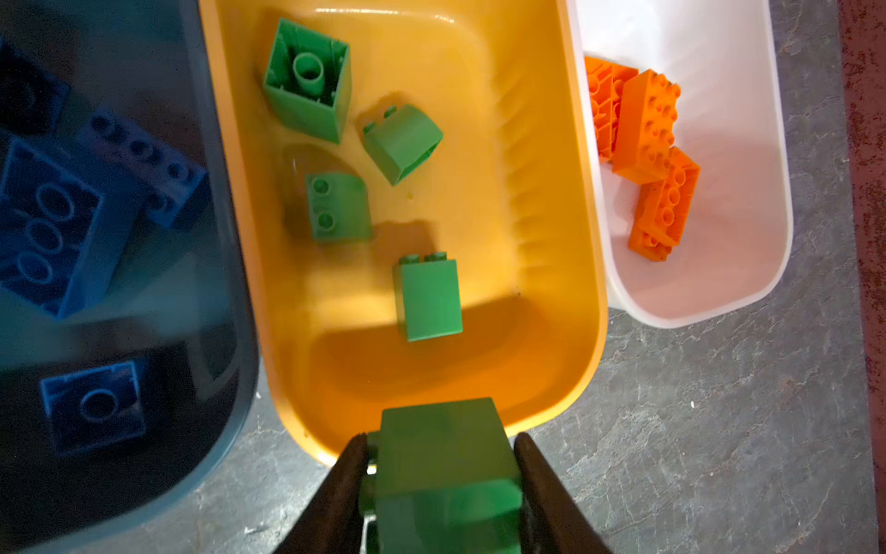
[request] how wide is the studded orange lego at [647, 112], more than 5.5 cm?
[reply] No
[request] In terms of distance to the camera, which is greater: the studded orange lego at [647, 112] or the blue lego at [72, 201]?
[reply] The studded orange lego
